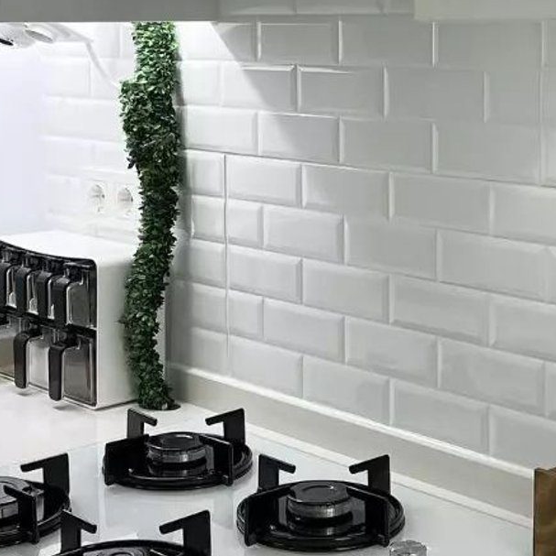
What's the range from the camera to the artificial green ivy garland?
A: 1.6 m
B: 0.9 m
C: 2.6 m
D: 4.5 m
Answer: C
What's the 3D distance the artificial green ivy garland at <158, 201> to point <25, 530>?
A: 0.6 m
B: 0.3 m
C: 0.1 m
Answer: A
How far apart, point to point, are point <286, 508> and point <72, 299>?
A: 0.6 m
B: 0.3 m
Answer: A
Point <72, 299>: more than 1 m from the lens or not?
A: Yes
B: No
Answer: A
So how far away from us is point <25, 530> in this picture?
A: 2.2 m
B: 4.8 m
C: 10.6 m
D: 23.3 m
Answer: A
